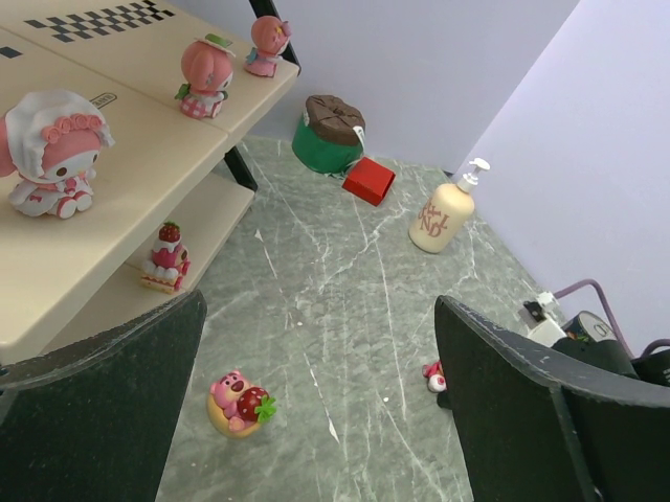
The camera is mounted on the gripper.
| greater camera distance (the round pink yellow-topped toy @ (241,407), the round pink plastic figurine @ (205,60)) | the round pink yellow-topped toy |
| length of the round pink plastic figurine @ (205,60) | 6.4 cm |
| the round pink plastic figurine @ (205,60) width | 3.6 cm |
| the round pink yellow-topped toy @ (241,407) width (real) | 6.1 cm |
